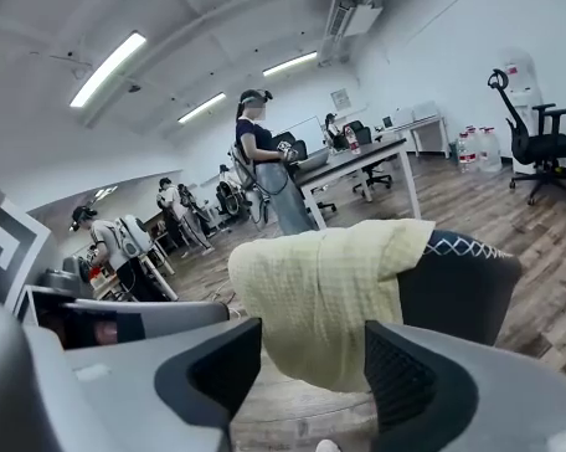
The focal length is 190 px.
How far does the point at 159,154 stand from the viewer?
444.2 cm

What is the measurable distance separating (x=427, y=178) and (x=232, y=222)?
15.218 feet

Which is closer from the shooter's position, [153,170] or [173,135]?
[153,170]

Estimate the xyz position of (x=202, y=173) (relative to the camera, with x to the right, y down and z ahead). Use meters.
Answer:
(-2.238, -1.448, 5.051)

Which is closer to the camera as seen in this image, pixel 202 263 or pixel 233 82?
pixel 202 263

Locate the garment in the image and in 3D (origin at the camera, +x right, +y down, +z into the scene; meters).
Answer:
[328,287], at (0.034, 0.048, 0.138)

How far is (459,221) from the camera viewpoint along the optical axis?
106.0 centimetres

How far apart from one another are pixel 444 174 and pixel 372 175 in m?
1.10

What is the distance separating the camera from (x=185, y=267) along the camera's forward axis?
3.50 meters

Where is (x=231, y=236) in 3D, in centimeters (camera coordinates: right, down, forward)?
(-108.4, 21.8, 394.8)

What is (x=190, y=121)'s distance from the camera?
461.9 cm

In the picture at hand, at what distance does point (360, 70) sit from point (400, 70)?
1.69m

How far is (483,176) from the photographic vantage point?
1316mm

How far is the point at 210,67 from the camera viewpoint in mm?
3112

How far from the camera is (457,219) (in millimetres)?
1092

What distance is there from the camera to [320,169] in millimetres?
1264

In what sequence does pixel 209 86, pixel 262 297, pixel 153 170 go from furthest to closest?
pixel 153 170 > pixel 209 86 > pixel 262 297

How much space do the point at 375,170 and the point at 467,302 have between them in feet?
9.99
